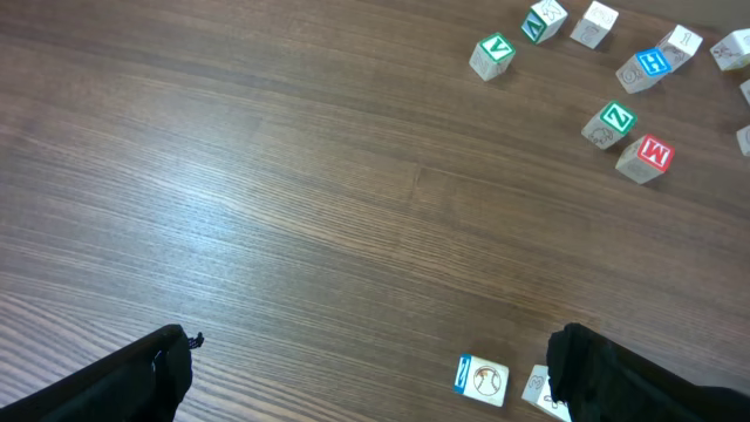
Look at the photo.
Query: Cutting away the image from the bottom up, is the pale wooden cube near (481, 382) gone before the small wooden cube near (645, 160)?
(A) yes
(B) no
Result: A
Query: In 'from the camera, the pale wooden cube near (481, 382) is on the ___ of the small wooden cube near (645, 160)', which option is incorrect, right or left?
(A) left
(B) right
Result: B
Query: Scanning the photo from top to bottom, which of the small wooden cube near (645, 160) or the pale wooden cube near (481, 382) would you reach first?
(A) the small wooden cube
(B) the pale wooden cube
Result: A
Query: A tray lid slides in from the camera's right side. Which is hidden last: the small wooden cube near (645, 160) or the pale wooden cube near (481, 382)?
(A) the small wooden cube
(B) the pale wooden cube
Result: B
